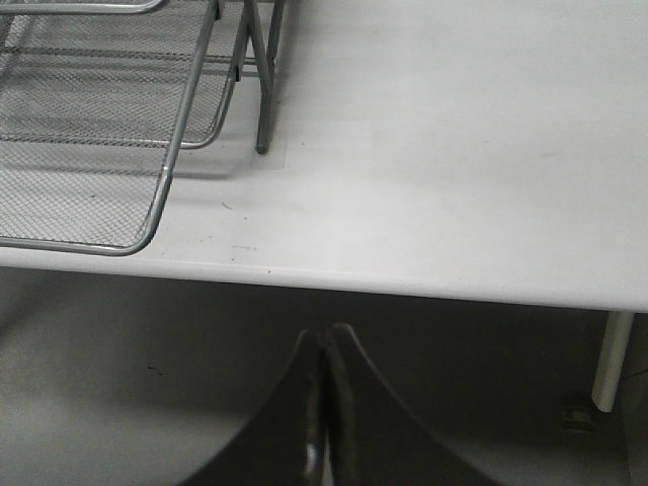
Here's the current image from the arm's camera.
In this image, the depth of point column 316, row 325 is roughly 1.119 m.
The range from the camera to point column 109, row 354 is 1.144 m.
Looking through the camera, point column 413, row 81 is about 0.466 m away.
